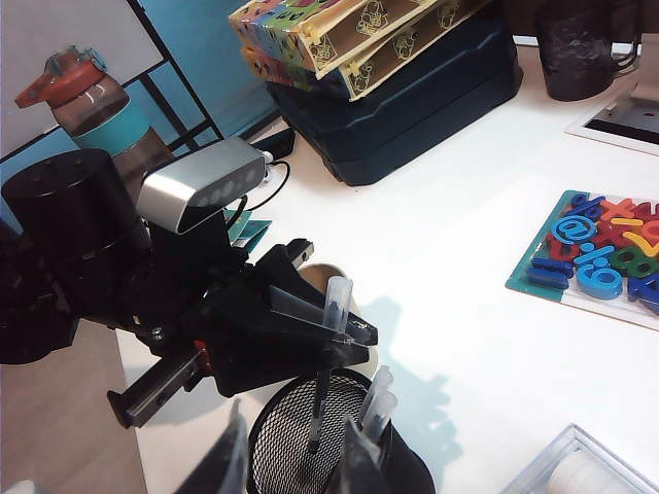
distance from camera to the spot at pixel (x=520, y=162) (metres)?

Around 0.513 m.

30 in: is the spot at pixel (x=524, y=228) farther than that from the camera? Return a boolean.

false

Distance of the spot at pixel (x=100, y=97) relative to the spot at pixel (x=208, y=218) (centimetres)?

The distance is about 50.1 cm.

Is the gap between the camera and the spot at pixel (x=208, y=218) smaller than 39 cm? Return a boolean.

true

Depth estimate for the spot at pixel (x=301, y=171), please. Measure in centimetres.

Somewhere near 71.4 cm.

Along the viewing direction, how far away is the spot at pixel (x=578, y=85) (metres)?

I'd say 0.540 m.

